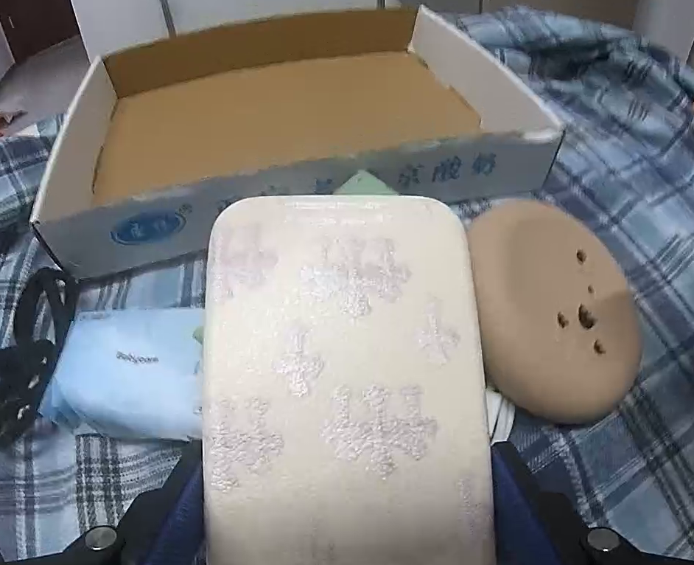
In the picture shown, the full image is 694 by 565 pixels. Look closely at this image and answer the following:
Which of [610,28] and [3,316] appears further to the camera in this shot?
[610,28]

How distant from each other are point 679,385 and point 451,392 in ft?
0.385

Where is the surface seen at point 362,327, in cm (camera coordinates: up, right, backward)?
(-1.1, 0.4, -11.2)

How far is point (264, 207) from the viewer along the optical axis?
123 mm

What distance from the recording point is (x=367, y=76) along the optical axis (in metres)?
0.297

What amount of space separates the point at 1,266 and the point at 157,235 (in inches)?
4.64

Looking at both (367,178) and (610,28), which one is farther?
(610,28)

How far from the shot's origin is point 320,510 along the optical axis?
0.094 meters

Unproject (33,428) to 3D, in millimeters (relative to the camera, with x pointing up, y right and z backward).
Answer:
(-54, -125, -141)

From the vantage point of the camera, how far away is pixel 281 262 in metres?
0.117

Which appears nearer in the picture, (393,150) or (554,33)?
(393,150)

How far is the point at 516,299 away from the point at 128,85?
0.967ft

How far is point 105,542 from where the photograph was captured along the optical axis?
0.067 m

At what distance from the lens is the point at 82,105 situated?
0.711 ft

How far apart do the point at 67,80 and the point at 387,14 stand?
2.927 m

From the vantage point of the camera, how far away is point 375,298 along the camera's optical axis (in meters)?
0.116

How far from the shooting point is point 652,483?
12.2 centimetres
